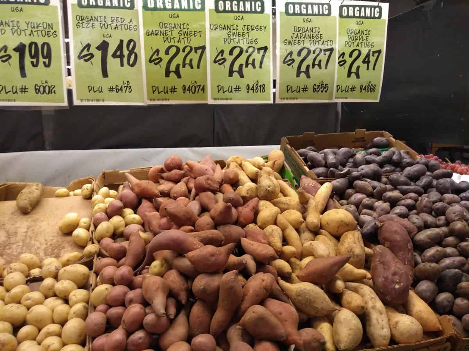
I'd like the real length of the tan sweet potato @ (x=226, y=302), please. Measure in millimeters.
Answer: 139
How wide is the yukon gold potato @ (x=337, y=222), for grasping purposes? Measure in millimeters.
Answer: 74
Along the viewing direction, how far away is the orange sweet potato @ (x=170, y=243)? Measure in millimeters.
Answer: 1027
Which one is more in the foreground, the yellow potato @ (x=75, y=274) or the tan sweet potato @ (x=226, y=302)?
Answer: tan sweet potato
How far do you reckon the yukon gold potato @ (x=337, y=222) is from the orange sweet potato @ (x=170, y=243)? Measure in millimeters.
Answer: 447
